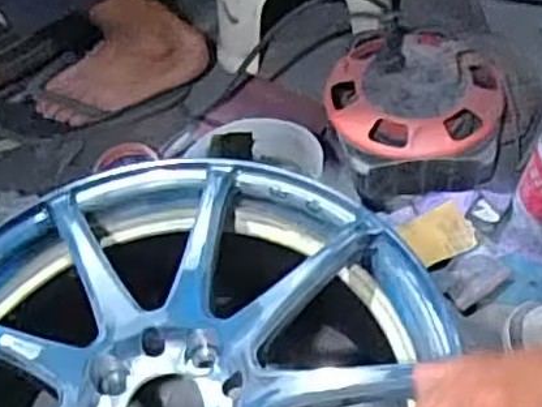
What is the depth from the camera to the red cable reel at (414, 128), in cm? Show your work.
Opposite edges: (323, 106), (507, 106)
True size across the line of sight ≈ 21.6 cm
Apparent size = 507 - 323 = 184 px
Focal length ≈ 770 px
Distance from the camera = focal length × true size / apparent size = 770 × 21.6 / 184 = 90.4 cm
